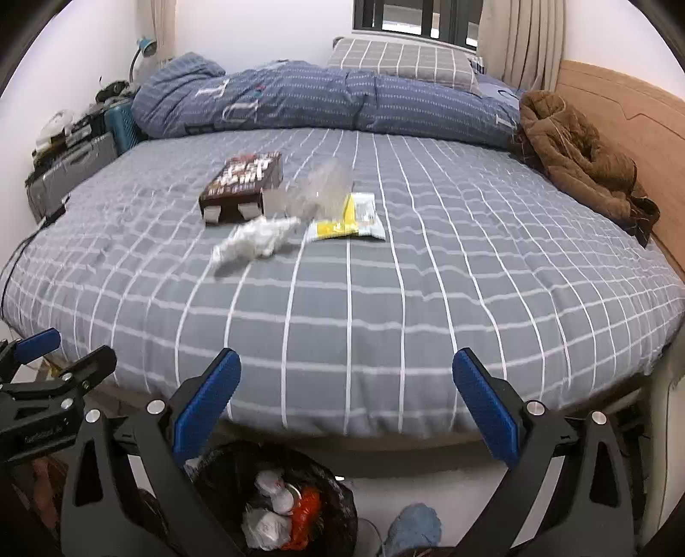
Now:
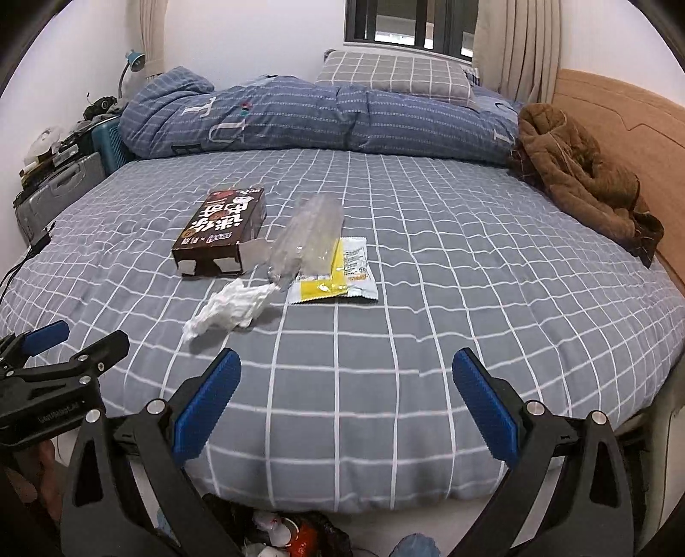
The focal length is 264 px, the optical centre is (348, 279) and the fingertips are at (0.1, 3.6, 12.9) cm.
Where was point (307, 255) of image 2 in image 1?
[323, 201]
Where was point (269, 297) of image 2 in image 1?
[290, 229]
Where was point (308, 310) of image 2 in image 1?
[323, 246]
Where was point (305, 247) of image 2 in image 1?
[321, 194]
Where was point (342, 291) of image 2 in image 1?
[353, 231]
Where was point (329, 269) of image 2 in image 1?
[341, 215]
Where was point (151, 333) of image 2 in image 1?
[175, 270]
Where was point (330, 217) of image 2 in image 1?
[342, 174]
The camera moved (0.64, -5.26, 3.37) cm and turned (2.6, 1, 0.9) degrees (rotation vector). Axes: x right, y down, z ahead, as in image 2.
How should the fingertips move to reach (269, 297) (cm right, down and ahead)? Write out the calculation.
Same point in image 1: (290, 229)
Lens distortion: small
Without the rotation = (290, 229) rotated by (-2.6, -1, -0.9) degrees = (285, 242)
Shift in y = 242 - 297 = -55 px
Pixels from centre = 242 - 279 = -37 px
Depth = (focal length · move down - pixels from centre · move ahead) / shift = (264 · (-5.26) - (-37) · 3.37) / (-55) = (-1388.64 - (-124.69)) / (-55) = -1263.95 / (-55) = 23.0 cm
Right of the camera ≈ -7.1 cm
Down from the camera ≈ 1.6 cm
From the fingertips = (right, down, depth) - fingertips = (-7.1, 1.6, 23.0) - (0.1, 3.6, 12.9) = (-7.2, -2.0, 10.1) cm
Between the fingers? no
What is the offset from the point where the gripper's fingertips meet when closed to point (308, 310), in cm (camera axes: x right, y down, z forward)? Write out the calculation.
Same point in image 1: (323, 246)
Lens distortion: small
Without the rotation = (323, 246) rotated by (-2.6, -1, -0.9) degrees = (318, 258)
Shift in y = 258 - 310 = -52 px
Pixels from centre = 258 - 279 = -21 px
Depth = (focal length · move down - pixels from centre · move ahead) / shift = (264 · (-5.26) - (-21) · 3.37) / (-52) = (-1388.64 - (-70.77)) / (-52) = -1317.87 / (-52) = 25.3 cm
Right of the camera = (x - centre x) · depth / focal length = (308 - 348) · 25.3 / 264 = -3.8 cm
Down from the camera = (y - centre y) · depth / focal length = (310 - 279) · 25.3 / 264 = 3.0 cm
From the fingertips = (right, down, depth) - fingertips = (-3.8, 3.0, 25.3) - (0.1, 3.6, 12.9) = (-3.9, -0.6, 12.4) cm
Between the fingers? no
